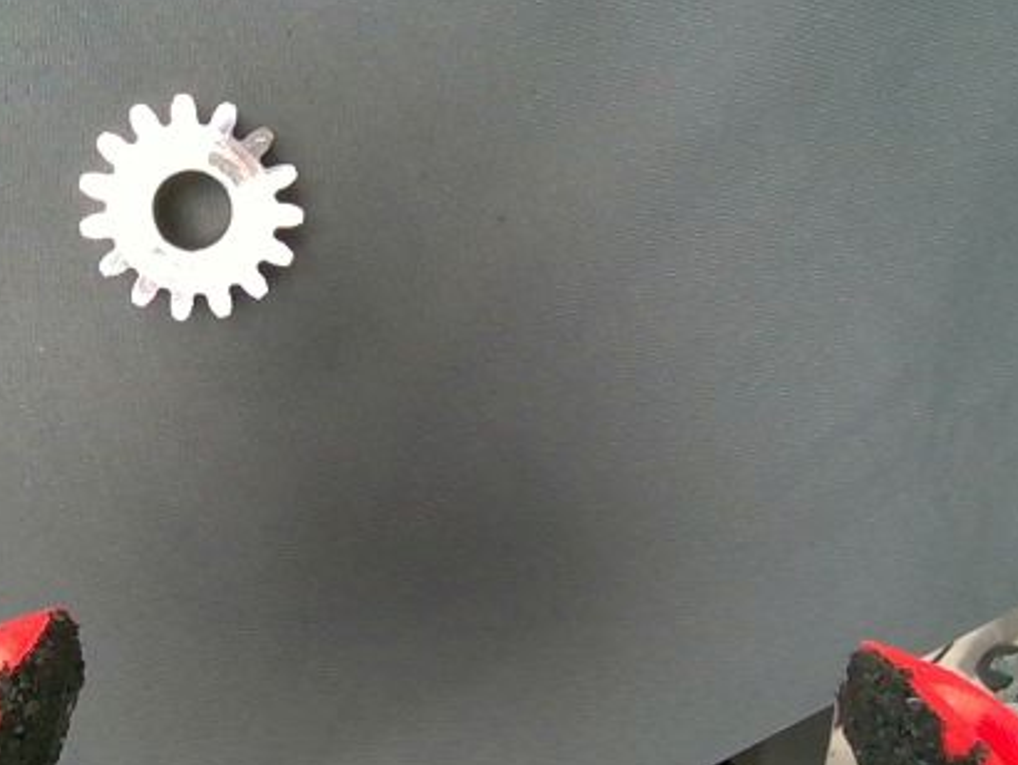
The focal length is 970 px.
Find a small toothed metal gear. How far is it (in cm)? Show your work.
Position in the image: (184, 147)
Opposite edges: (118, 134), (267, 284)
Size in pixels = √((267 − 118)² + (284 − 134)²) = 211 px
Real size ≈ 3.9 cm
Distance from the camera = focal length × real size / size in pixels = 970 × 3.9 / 211 = 17.9 cm
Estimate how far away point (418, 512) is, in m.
0.23
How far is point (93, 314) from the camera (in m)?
0.20
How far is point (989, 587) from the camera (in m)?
0.26
